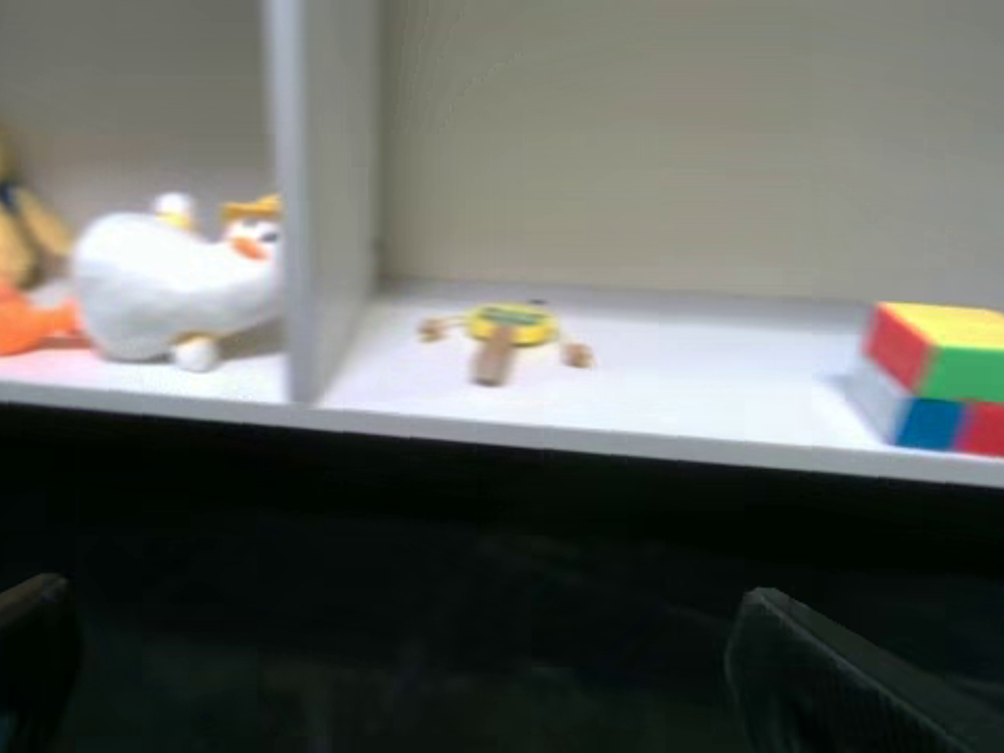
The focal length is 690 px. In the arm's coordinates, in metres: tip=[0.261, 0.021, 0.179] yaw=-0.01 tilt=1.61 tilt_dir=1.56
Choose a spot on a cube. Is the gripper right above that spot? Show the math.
Cube: at (961, 354)
Where the gripper would land: below the picture
Error right in the picture ≈ 0.223 m
Error up in the picture ≈ 0.180 m
Picture right, in the arm's axes = (cos(yaw), sin(yaw)) = (cos(-0.01), sin(-0.01)) = (1.000, -0.010)
Picture up, in the arm's axes = (-sin(yaw), cos(yaw)) = (0.010, 1.000)
Move = error right * picture right + error up * picture up = 0.223 * (1.000, -0.010) + 0.180 * (0.010, 1.000) = (0.225, 0.178) m
Target = tip + move = (0.261, 0.021) + (0.225, 0.178) = (0.486, 0.199) m
Length of the move = sqrt(0.225^2 + 0.178^2) = 0.287 m
Lined up (within 0.02 m)? 0.287 >= 0.02, so no
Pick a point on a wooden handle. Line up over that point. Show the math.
Wooden handle: at (496, 354)
Where the gripper would land: below the picture
Error right in the picture ≈ 0.044 m
Error up in the picture ≈ 0.260 m
Picture right, in the arm's axes = (cos(yaw), sin(yaw)) = (cos(-0.01), sin(-0.01)) = (1.000, -0.010)
Picture up, in the arm's axes = (-sin(yaw), cos(yaw)) = (0.010, 1.000)
Move = error right * picture right + error up * picture up = 0.044 * (1.000, -0.010) + 0.260 * (0.010, 1.000) = (0.047, 0.260) m
Target = tip + move = (0.261, 0.021) + (0.047, 0.260) = (0.308, 0.281) m
Length of the move = sqrt(0.047^2 + 0.260^2) = 0.264 m
Lined up before the move (within 0.02 m)? 0.264 >= 0.02, so no
